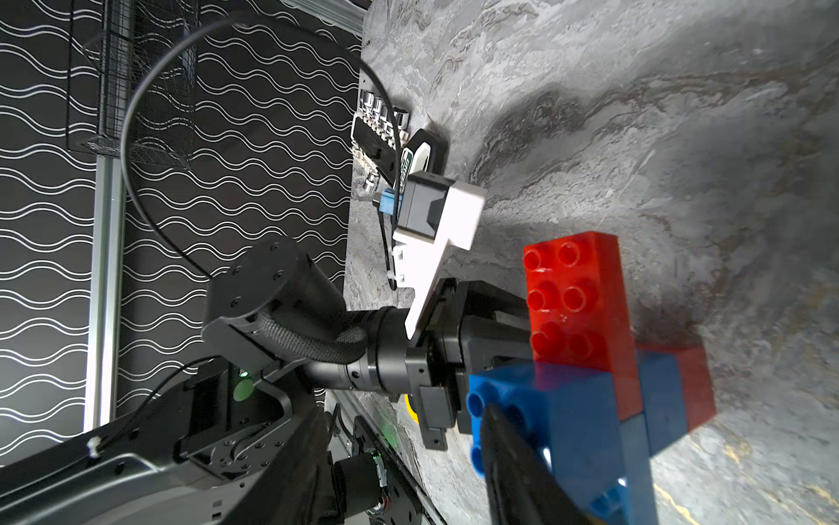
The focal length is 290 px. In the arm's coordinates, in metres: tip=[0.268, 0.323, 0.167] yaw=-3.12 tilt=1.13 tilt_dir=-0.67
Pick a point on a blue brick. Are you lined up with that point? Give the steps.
Blue brick: at (543, 412)
Going straight down, the gripper lands at: (635, 371)
Error right in the picture ≈ 0.032 m (as if seen from straight overhead; perspective puts the point's pixel left of the landing spot)
Error up in the picture ≈ 0.008 m (as if seen from straight overhead; perspective puts the point's pixel below the landing spot)
Picture right, in the arm's axes = (cos(yaw), sin(yaw)) = (cos(-3.12), sin(-3.12)) = (-1.000, -0.022)
Picture up, in the arm's axes = (-sin(yaw), cos(yaw)) = (0.022, -1.000)
Move = error right × picture right + error up × picture up = 0.032 × (-1.000, -0.022) + 0.008 × (0.022, -1.000) = (-0.032, -0.009) m
Goal = tip + move = (0.268, 0.323) + (-0.032, -0.009) = (0.236, 0.314) m
Length of the move = √((-0.032)² + (-0.009)²) = 0.033 m
Lined up (within 0.02 m)? 0.033 ≥ 0.02, so no
